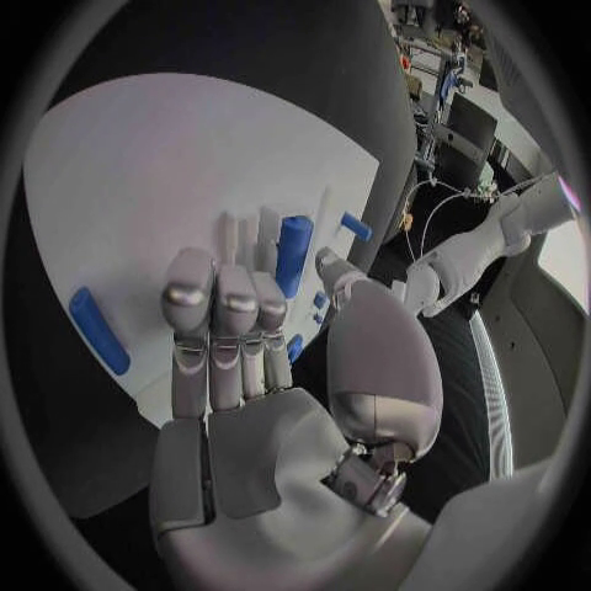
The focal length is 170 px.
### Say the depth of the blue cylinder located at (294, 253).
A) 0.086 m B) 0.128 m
B) 0.128 m

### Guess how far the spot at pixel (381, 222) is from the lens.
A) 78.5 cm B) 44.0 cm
B) 44.0 cm

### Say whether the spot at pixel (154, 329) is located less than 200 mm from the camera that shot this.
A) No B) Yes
B) Yes

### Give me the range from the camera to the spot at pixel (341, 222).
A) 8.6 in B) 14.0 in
A) 8.6 in

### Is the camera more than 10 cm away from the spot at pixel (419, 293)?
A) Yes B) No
A) Yes

